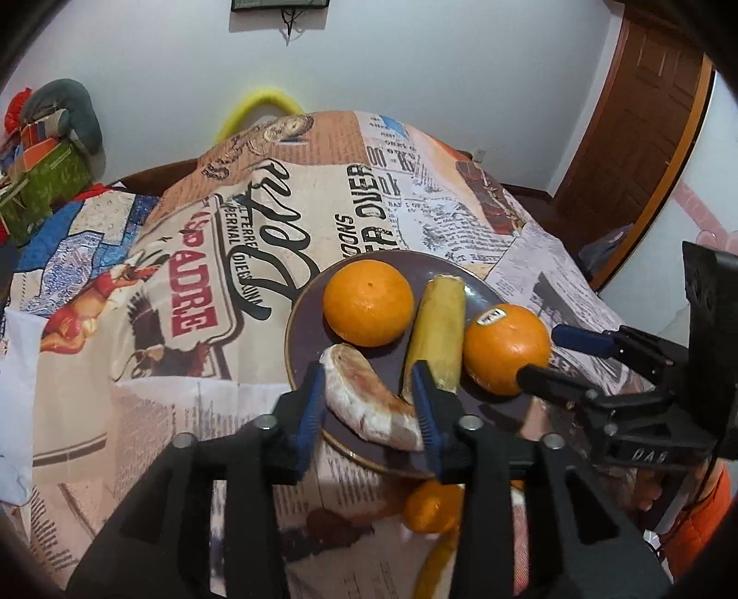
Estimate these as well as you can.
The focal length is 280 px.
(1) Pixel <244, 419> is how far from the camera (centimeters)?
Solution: 15.4 cm
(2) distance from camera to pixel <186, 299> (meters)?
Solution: 0.206 m
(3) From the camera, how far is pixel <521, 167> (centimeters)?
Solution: 171.5 cm
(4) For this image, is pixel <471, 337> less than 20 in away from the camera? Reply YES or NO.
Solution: YES
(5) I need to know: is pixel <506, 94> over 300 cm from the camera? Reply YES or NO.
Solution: NO
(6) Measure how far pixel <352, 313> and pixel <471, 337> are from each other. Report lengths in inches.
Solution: 3.3 in
